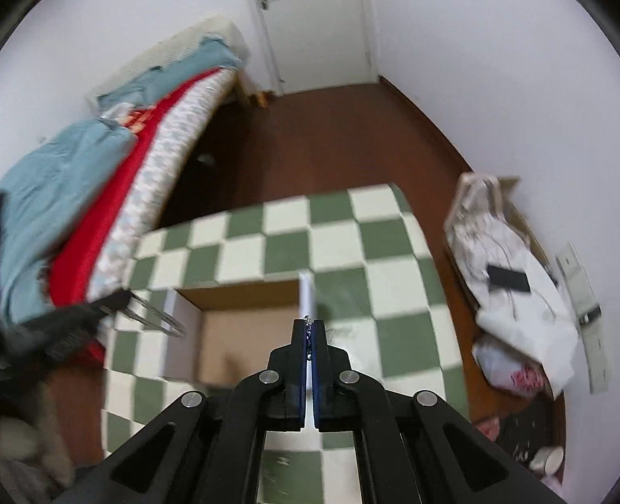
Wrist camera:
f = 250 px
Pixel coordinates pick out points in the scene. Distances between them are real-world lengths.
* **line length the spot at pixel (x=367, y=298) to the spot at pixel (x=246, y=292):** 0.146 m
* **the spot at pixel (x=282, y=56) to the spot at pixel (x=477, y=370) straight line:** 2.248 m
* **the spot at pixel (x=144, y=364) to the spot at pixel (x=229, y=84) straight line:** 1.594 m
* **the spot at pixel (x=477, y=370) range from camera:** 0.551 m
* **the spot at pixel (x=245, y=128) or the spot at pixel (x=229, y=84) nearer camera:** The spot at pixel (x=229, y=84)
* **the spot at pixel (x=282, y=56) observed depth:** 1.532 m
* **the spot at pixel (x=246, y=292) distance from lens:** 0.276 m
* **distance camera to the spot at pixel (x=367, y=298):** 0.298 m
